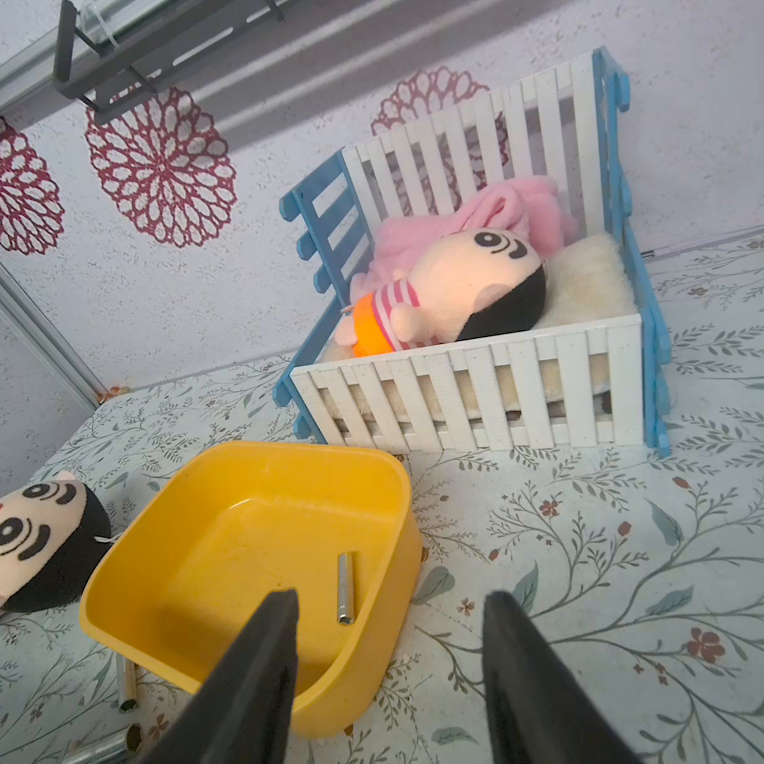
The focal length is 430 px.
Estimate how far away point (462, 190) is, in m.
0.50
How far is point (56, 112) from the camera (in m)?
0.58
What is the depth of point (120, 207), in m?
0.64
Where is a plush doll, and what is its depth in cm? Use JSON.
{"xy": [16, 563], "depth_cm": 36.6}
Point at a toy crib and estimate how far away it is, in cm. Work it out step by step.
Pixel: (580, 91)
Edges: (472, 448), (473, 97)
Apparent size = √((473 − 472)² + (448 − 97)²) = 351 px
Real size ≈ 34.3 cm
Distance from the camera = focal length × real size / apparent size = 430 × 34.3 / 351 = 42.0 cm
